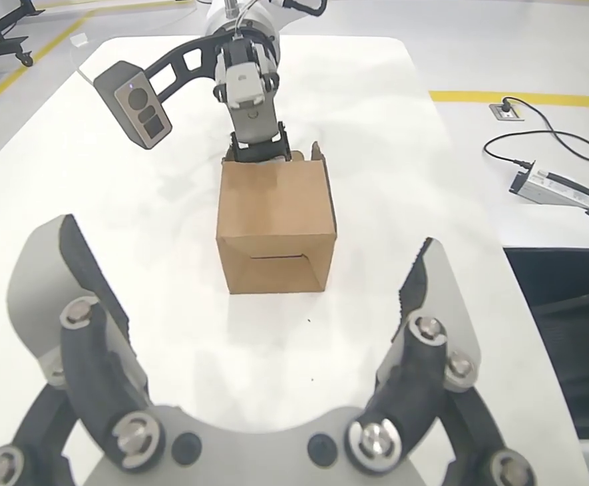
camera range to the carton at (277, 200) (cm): 22.8
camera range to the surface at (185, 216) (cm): 32.0
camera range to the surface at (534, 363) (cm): 25.0
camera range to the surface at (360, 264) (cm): 29.7
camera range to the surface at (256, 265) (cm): 23.9
